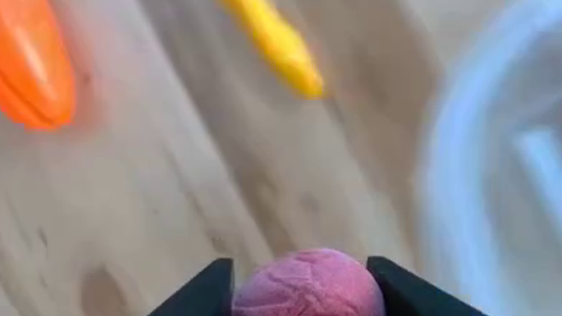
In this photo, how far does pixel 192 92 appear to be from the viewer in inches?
6.77

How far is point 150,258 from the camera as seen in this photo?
16.8 cm

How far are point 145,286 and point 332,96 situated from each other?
0.325ft

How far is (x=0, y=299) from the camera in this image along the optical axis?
165mm

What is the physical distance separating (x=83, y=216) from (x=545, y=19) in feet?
0.61

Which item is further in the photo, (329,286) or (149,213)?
(149,213)

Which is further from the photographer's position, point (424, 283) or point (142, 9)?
point (142, 9)

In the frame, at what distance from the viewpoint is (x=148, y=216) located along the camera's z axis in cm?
16.9

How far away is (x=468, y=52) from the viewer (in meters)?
0.18

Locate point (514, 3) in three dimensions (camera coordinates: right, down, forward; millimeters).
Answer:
(86, -57, 181)

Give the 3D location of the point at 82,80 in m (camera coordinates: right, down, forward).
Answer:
(-0.073, -0.028, 0.170)

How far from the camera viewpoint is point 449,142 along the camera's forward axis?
176 mm

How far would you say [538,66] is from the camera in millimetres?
180

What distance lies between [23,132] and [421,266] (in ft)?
0.51

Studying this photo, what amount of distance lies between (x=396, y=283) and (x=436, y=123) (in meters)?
0.10

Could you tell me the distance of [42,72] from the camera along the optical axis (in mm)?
146

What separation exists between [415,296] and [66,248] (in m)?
0.13

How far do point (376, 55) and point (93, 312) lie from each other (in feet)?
0.47

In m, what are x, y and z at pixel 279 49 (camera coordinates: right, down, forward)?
(-0.001, -0.037, 0.165)

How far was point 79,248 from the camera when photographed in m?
0.17

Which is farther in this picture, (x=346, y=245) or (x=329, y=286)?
(x=346, y=245)
